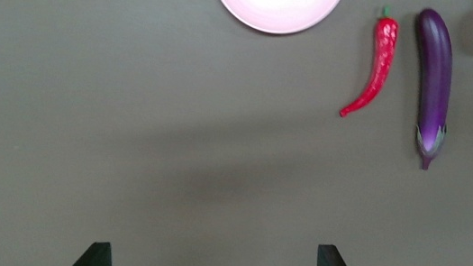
How much length does the purple eggplant have (cm)?
About 22.3 centimetres
How far does the red chili pepper located at (386, 27) sit from the purple eggplant located at (432, 30) (cm)?
About 6.6 centimetres
Estimate how far from the lens the purple eggplant is. Measure in cm.
About 50.2 centimetres
